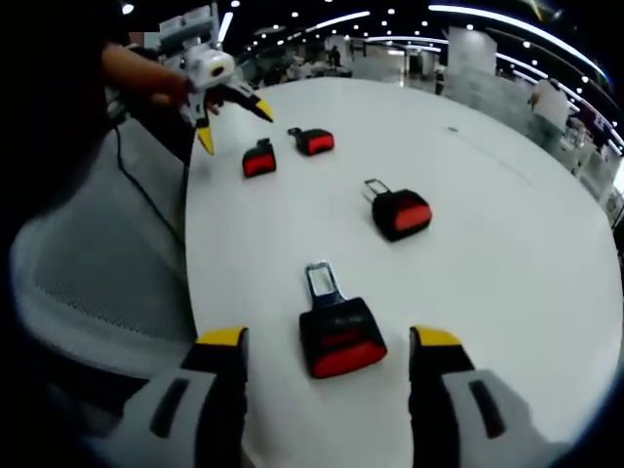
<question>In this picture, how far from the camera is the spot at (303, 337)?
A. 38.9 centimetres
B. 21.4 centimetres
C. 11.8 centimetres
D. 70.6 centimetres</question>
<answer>C</answer>
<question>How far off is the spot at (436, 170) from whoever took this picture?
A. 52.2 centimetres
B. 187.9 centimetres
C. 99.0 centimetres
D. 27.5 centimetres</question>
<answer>D</answer>
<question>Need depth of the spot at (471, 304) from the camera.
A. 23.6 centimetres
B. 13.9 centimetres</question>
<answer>B</answer>
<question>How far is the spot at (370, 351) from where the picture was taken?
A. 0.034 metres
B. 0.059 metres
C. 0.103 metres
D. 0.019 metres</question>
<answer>C</answer>
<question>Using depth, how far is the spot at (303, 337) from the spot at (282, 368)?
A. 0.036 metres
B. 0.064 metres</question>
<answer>A</answer>
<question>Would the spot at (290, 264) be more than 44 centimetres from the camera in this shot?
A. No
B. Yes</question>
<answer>A</answer>
